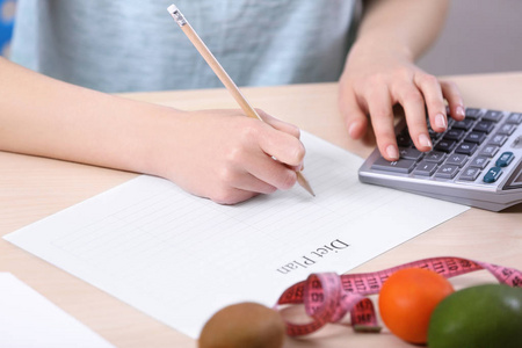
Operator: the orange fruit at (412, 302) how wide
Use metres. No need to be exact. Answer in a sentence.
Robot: Side to side, the width of the orange fruit at (412, 302) is about 0.05 m.
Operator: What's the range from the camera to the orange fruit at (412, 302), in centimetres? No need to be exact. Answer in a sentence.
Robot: The distance from the camera to the orange fruit at (412, 302) is 67 cm.
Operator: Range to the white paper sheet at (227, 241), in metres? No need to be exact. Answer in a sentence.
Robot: Relative to the camera, the white paper sheet at (227, 241) sits at a depth of 0.78 m.
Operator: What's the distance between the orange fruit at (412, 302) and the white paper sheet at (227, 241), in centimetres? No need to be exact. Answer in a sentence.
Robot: Taking depth into account, the orange fruit at (412, 302) and the white paper sheet at (227, 241) are 17 cm apart.
